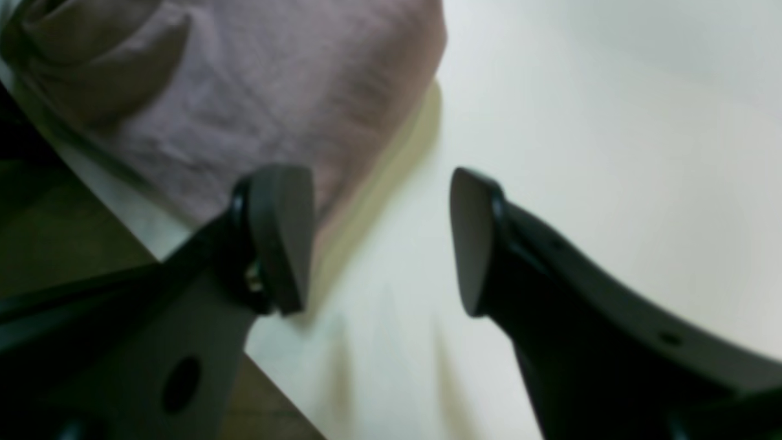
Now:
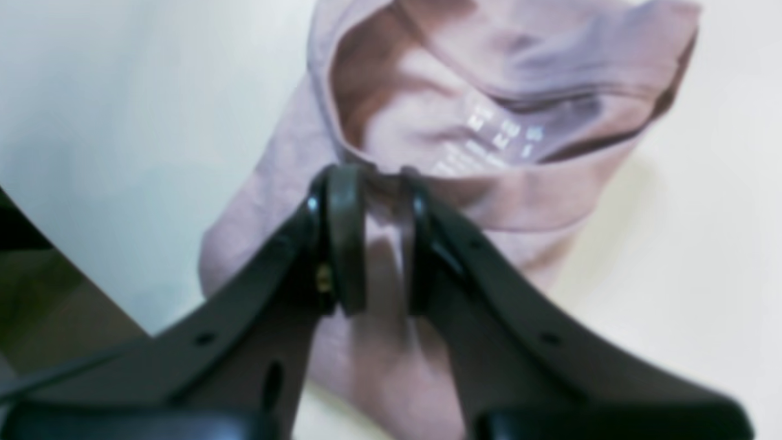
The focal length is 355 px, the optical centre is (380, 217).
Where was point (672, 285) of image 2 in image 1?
[679, 290]
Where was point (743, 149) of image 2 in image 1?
[767, 180]
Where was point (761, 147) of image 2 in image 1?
out of view
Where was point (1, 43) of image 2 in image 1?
out of view
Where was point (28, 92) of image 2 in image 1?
out of view
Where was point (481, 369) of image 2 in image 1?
on the gripper
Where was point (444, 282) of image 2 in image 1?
on the gripper
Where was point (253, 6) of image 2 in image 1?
out of view
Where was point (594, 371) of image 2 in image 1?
on the gripper
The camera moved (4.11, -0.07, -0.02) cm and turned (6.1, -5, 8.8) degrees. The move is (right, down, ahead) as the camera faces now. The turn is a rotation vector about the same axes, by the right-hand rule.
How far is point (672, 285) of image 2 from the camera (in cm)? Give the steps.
Same point in image 1: (679, 290)
Lens distortion: small
Corrected for the turn = (679, 290) rotated by (-6.1, 5, -8.8) degrees = (756, 283)
Parallax in x = 756 - 672 = 84 px
Pixels from centre = 756 - 380 = 376 px
Depth = (focal length * move right - pixels from centre * move ahead) / parallax = (355 * 4.11 - 376 * (-0.02)) / 84 = (1459.05 - (-7.52)) / 84 = 1466.57 / 84 = 17.5 cm
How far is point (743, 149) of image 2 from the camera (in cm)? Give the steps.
Same point in image 1: (767, 180)
Lens distortion: too large to triangulate
Estimated depth ≈ 16.9 cm
